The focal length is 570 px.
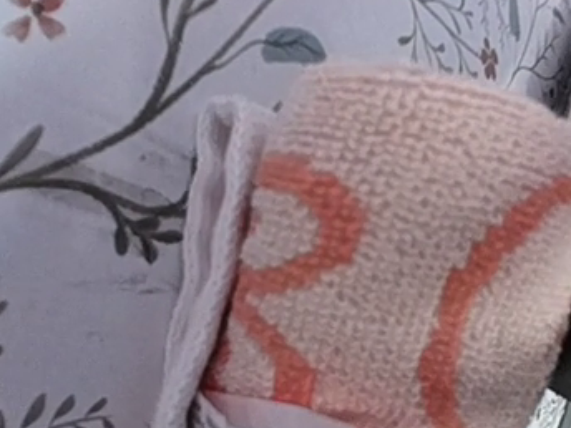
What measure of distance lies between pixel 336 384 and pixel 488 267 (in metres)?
0.025

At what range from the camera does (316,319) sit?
7.0 cm

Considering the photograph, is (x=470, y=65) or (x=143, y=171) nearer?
(x=143, y=171)

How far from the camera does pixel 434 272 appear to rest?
0.068 m

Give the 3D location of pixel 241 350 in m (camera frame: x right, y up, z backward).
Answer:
(-0.006, -0.018, -0.074)

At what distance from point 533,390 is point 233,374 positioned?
0.141ft

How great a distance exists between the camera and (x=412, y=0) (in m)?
0.161

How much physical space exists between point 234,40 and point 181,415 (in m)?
0.069

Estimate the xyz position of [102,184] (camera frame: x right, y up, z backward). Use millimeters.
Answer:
(-29, 5, -85)

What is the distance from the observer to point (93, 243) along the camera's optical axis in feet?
0.275

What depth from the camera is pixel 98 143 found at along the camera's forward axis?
0.278ft

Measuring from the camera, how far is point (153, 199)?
3.64 inches

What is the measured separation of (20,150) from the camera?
7.5 centimetres

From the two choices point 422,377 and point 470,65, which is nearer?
point 422,377

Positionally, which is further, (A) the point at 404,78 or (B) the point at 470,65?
(B) the point at 470,65

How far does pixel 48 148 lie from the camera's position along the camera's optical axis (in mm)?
78

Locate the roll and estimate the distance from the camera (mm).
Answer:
(399, 289), 68 mm
